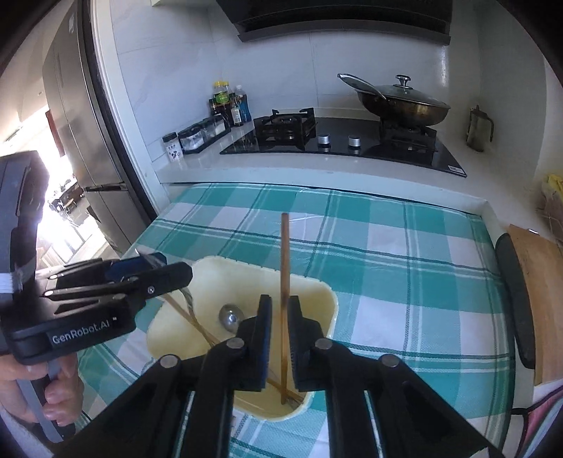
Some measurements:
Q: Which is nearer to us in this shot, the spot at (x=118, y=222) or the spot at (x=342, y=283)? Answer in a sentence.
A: Looking at the spot at (x=118, y=222) and the spot at (x=342, y=283), the camera sits closer to the spot at (x=342, y=283).
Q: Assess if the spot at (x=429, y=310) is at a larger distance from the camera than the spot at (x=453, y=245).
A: no
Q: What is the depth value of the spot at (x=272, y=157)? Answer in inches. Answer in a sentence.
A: From the lens, the spot at (x=272, y=157) is about 22.3 in away.
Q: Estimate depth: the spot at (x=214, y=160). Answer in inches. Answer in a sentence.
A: From where the picture was taken, the spot at (x=214, y=160) is about 24.8 in away.
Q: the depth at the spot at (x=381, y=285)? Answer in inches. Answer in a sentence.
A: From the viewpoint of this photo, the spot at (x=381, y=285) is 12.2 in away.
